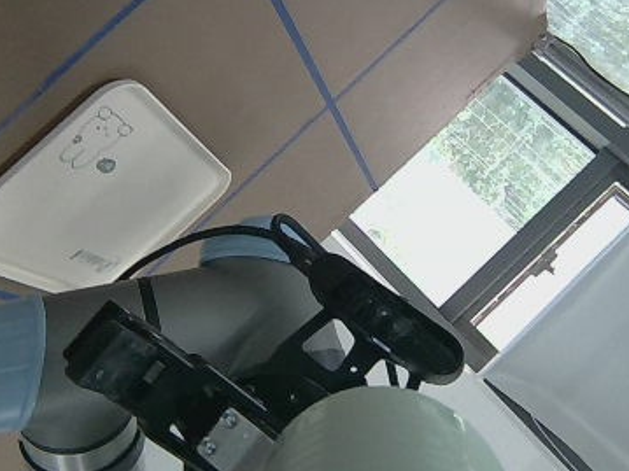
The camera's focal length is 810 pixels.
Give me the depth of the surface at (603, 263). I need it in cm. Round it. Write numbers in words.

two hundred sixty centimetres

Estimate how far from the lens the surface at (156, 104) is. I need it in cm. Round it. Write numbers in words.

seventy-five centimetres

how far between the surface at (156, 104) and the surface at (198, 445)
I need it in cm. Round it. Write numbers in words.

forty-nine centimetres

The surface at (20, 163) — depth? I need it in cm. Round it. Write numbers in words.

sixty-nine centimetres

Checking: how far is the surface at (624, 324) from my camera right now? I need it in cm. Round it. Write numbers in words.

two hundred fifty-six centimetres

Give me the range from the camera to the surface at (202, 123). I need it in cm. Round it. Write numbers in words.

eighty-four centimetres

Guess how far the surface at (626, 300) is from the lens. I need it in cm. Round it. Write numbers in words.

two hundred fifty-seven centimetres

